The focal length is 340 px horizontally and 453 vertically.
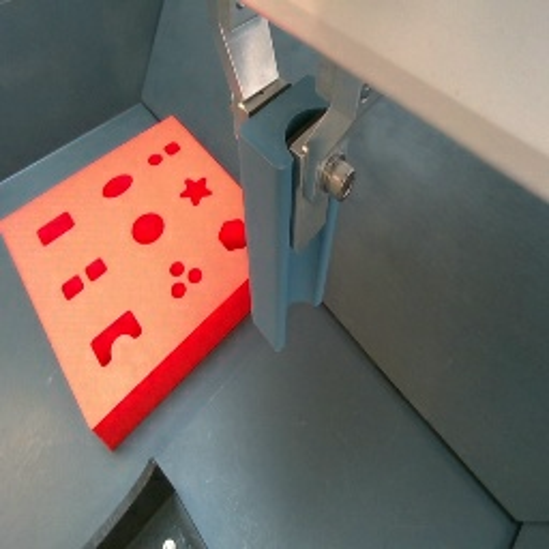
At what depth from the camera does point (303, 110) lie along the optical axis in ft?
0.422

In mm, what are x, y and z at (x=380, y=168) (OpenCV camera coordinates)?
(116, -82, 344)

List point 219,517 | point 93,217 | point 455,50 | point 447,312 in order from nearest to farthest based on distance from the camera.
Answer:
1. point 455,50
2. point 219,517
3. point 447,312
4. point 93,217

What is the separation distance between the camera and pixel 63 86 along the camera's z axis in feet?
1.546

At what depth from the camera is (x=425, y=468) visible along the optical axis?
31.0 centimetres

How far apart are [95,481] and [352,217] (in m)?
0.314

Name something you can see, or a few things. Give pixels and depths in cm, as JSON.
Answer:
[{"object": "arch-shaped cut-out", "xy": [116, 335], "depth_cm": 30.8}]

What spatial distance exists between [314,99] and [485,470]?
304 mm

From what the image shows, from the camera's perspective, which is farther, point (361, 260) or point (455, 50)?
point (361, 260)

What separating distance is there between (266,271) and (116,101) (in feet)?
1.597

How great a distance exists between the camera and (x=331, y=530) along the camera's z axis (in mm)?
285

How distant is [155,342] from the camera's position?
1.002 feet

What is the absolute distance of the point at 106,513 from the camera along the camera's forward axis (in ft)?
0.940

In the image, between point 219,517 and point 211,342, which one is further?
point 211,342

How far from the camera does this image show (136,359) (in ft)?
0.975

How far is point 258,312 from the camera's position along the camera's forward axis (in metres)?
0.185

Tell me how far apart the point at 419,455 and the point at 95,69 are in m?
0.563

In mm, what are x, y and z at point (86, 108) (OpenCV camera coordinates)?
(-275, -189, 502)
